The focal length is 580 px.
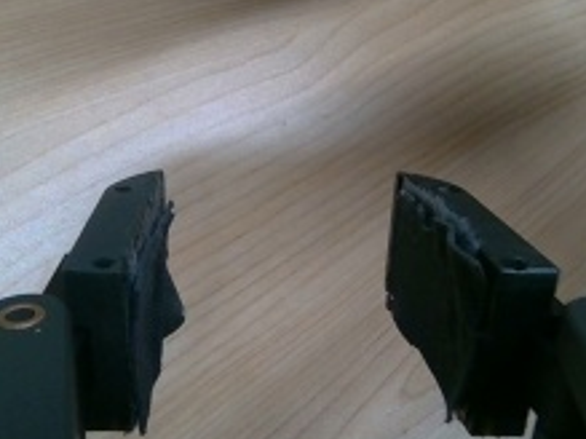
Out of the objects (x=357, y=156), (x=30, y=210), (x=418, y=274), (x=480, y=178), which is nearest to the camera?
(x=418, y=274)

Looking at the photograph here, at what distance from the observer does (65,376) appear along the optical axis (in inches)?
2.37

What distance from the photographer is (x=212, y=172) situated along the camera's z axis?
19.0cm

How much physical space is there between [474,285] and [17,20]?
0.531ft

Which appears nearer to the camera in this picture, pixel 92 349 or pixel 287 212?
pixel 92 349

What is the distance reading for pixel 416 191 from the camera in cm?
10.1

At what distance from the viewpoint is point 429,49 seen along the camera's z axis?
267mm

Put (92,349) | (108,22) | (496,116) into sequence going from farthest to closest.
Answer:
(496,116)
(108,22)
(92,349)

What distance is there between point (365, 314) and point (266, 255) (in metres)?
0.040

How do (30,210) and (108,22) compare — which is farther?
(108,22)

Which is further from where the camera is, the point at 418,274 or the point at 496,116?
the point at 496,116

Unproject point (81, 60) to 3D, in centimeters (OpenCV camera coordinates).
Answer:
(-6.8, -5.2, 18.0)

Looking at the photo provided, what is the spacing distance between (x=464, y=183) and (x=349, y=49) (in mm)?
72

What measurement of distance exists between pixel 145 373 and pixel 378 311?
0.130 meters

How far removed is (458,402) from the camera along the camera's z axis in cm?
8.5

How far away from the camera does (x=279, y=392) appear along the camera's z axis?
17.6cm

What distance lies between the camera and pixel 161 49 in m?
0.197

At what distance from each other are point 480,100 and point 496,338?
0.211 metres

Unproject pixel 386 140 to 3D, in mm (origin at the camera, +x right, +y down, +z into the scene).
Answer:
(36, -31, 234)

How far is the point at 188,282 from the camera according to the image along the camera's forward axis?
0.173 metres

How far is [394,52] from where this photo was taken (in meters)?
0.255

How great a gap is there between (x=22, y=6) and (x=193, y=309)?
11.1cm

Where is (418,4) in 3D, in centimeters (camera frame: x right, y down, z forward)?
(5.7, -9.9, 27.5)
